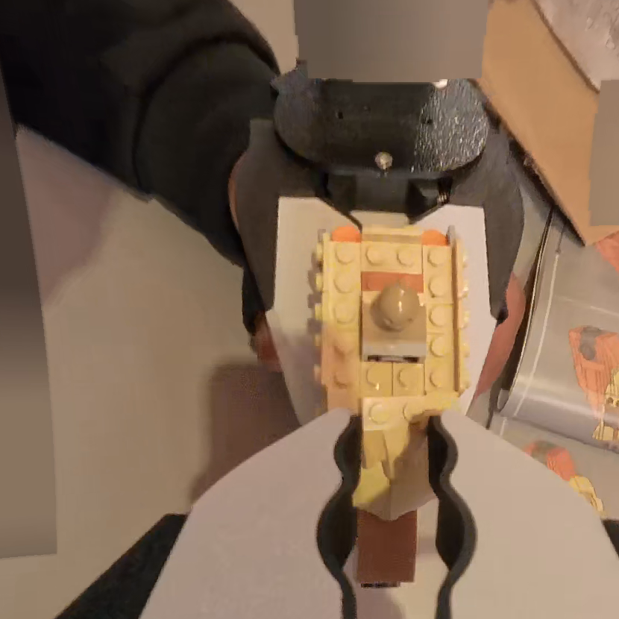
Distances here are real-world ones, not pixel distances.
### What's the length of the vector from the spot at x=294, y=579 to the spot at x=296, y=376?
10.4 centimetres

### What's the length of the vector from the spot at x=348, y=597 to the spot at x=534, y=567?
2.7 centimetres

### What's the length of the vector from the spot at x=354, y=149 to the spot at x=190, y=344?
14.7 centimetres

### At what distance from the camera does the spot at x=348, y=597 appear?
7.4 centimetres

